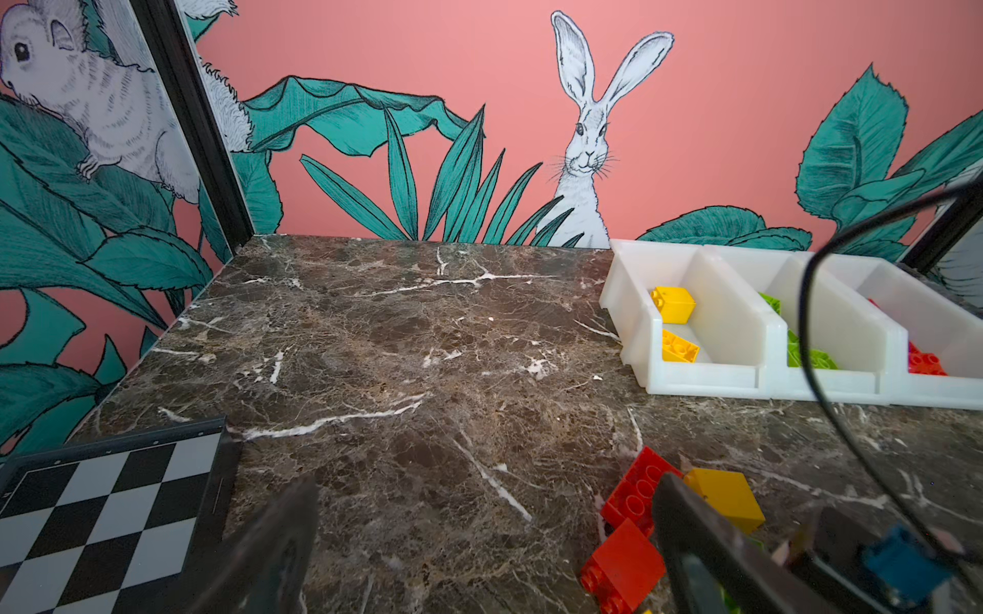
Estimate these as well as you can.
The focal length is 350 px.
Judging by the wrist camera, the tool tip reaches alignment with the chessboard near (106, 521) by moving down.
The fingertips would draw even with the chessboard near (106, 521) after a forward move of 6.3 cm.
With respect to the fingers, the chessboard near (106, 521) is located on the left.
